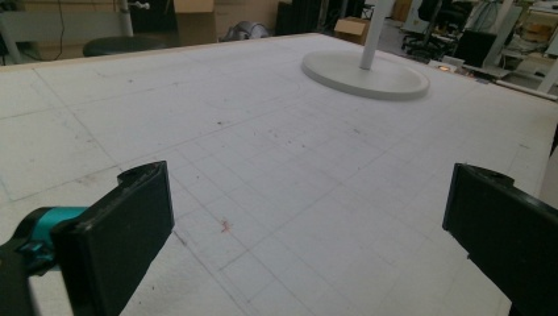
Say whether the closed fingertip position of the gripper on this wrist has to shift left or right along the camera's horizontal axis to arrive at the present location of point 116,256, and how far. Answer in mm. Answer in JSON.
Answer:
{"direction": "left", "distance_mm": 47}

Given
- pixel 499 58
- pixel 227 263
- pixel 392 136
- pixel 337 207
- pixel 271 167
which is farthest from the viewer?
pixel 499 58

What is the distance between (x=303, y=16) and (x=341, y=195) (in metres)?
2.949

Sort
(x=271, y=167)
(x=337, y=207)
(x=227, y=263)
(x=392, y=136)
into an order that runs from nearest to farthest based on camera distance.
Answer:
(x=227, y=263)
(x=337, y=207)
(x=271, y=167)
(x=392, y=136)

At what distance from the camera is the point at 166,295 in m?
0.142

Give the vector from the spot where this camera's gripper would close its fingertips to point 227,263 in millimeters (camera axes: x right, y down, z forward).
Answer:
(-39, 52, 48)

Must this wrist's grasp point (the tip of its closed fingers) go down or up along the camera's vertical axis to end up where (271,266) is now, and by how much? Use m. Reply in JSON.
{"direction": "down", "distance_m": 0.054}

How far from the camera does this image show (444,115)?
0.383 metres

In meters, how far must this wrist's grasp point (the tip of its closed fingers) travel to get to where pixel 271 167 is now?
0.128

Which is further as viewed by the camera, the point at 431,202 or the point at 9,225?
the point at 431,202

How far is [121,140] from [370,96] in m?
0.313

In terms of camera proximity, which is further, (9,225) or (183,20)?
(183,20)

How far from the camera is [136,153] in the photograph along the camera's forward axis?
0.774ft

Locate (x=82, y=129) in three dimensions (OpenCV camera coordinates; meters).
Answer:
(-0.178, -0.026, 0.256)

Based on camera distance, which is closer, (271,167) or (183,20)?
(271,167)

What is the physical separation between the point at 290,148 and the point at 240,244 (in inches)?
4.69

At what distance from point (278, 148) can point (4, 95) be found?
0.944 feet

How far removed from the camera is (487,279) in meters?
0.172

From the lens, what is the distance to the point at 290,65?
489mm

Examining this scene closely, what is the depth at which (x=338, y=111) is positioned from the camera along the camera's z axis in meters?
0.352

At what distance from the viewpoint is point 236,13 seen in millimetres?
2662

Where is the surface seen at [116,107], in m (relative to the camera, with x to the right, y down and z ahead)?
(-0.170, -0.053, 0.297)

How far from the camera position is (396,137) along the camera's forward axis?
1.024ft

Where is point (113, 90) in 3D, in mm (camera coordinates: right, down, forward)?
(-194, -79, 333)

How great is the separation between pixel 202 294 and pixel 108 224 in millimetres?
99

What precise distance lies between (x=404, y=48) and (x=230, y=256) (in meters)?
3.558

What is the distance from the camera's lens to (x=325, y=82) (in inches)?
16.54
